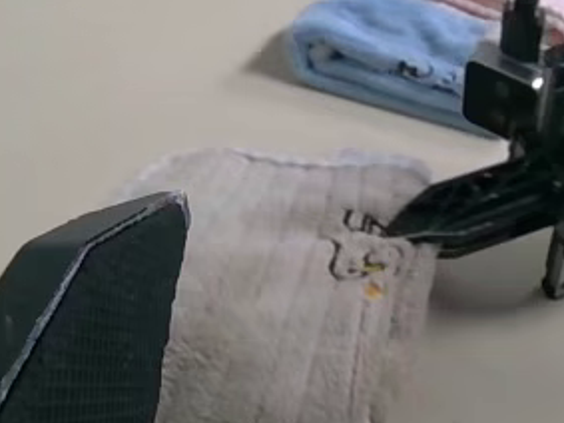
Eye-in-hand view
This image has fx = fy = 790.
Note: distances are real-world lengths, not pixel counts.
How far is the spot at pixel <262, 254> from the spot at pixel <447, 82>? 0.243 m
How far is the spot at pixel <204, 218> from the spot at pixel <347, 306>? 0.069 m
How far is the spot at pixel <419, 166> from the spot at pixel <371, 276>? 0.082 m
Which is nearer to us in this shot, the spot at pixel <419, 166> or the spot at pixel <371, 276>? The spot at pixel <371, 276>
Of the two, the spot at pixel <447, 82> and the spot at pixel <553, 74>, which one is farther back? The spot at pixel <447, 82>
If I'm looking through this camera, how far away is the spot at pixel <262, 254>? 0.280 m
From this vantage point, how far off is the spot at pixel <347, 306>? 0.259 m
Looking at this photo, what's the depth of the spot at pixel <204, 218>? 0.297 m
